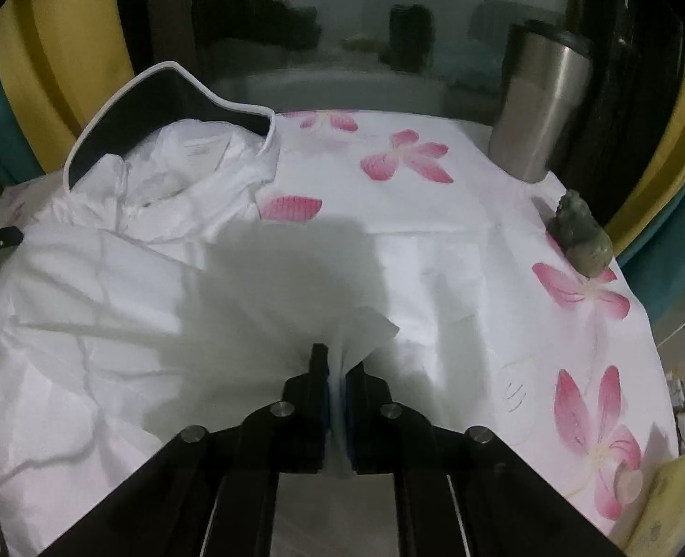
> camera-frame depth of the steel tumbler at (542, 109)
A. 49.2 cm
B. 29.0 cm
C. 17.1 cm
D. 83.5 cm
C.
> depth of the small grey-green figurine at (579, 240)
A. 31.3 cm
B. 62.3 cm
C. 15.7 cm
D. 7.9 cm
C.
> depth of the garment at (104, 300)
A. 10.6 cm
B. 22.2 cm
A.
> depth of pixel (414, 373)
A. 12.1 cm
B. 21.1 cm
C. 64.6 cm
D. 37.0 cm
A.
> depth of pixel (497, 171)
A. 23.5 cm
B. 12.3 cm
A.
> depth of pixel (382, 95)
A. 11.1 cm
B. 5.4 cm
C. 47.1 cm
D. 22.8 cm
C.
